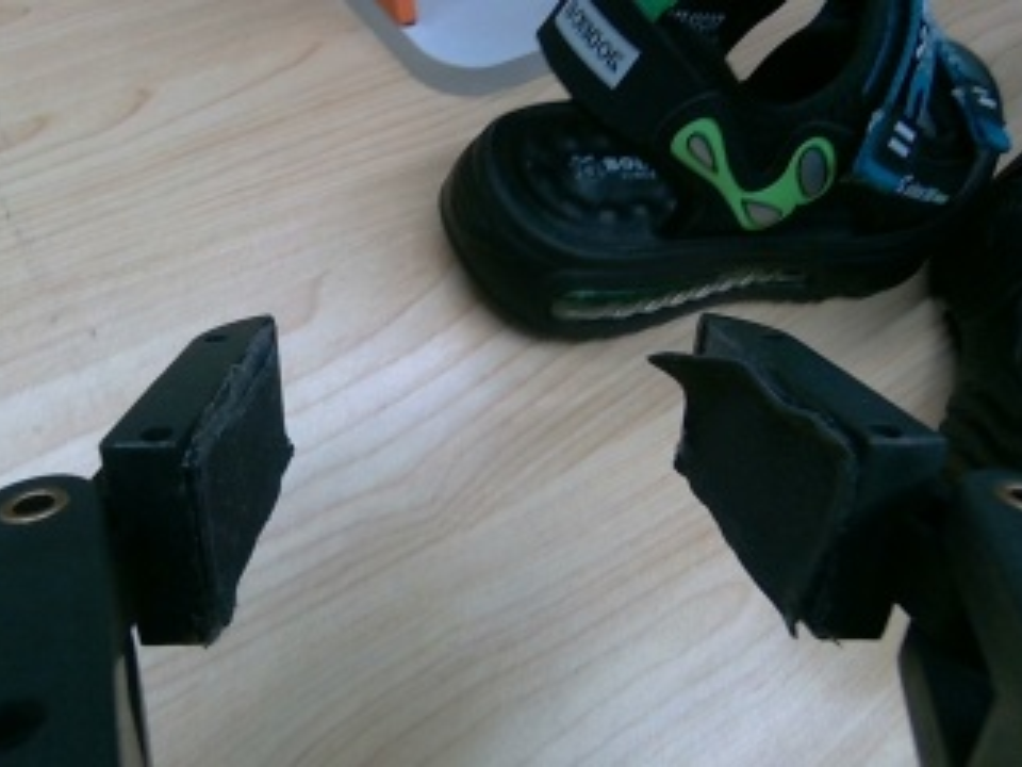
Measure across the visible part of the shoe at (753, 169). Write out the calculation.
Actual size ≈ 15.1 cm
Edge pixels: (455, 169), (994, 169)
Size in the image = 994 - 455 = 539 px
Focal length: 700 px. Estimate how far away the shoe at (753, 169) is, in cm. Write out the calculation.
Distance = focal length · actual size / size in the image = 700 · 15.1 / 539 = 19.6 cm
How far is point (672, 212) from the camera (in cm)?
18.3
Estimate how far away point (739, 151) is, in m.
0.167
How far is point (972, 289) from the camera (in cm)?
21.1
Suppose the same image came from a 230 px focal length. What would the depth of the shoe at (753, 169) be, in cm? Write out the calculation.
Distance = focal length · actual size / size in the image = 230 · 15.1 / 539 = 6.4 cm
